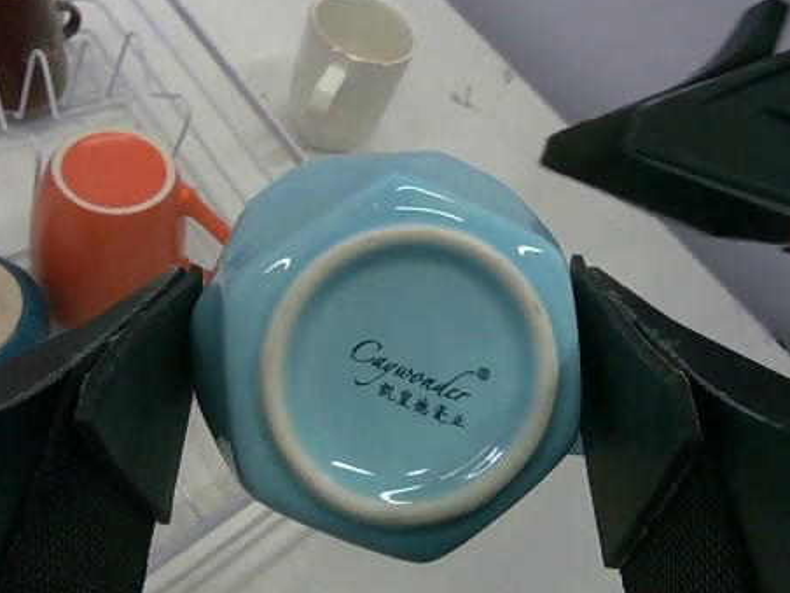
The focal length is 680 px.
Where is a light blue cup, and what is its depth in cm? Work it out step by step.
Position in the image: (383, 324)
Endpoints: (376, 156), (395, 555)
Span in pixels = sqrt((395 - 376)^2 + (555 - 156)^2) = 399 px
Real span: about 6.7 cm
Distance = focal length * real span / span in pixels = 680 * 6.7 / 399 = 11.4 cm
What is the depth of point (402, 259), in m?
0.112
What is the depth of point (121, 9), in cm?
58.5
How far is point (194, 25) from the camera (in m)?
0.436
